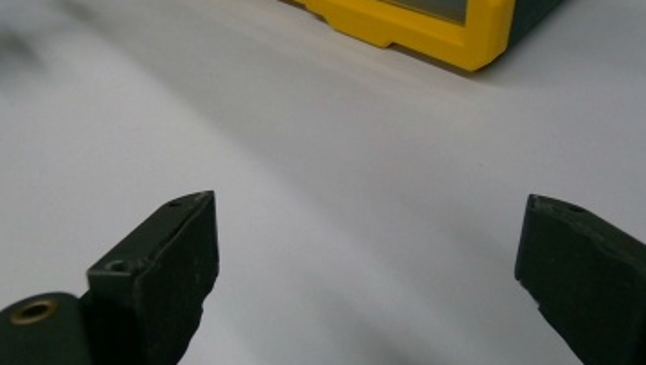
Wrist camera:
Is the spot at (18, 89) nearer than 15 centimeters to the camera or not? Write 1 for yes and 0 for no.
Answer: 0
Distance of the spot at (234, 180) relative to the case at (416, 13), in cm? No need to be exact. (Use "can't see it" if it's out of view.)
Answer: 15
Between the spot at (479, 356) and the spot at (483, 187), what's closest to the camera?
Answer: spot at (479, 356)
